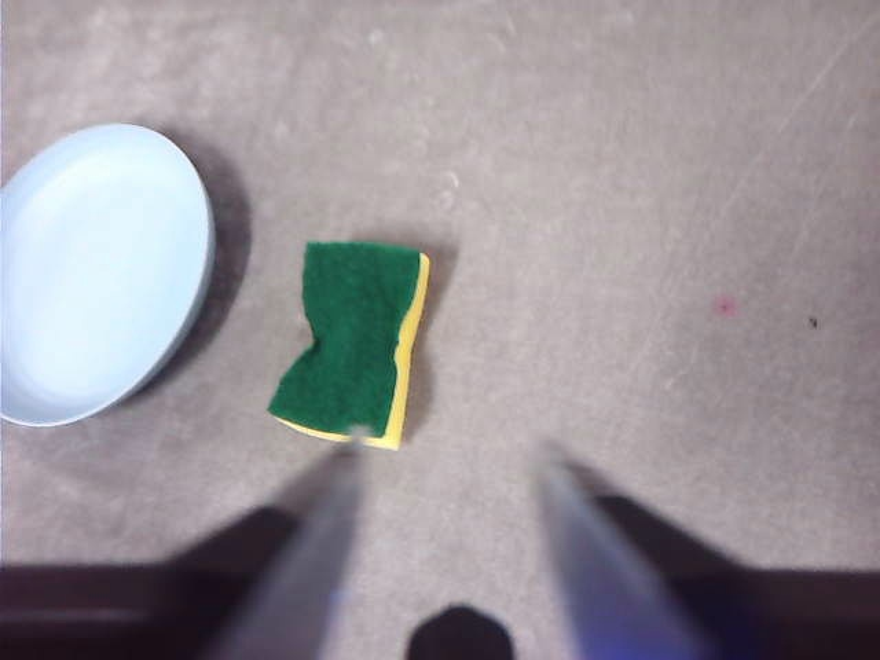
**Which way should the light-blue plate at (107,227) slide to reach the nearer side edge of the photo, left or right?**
left

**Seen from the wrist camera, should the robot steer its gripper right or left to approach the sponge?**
left

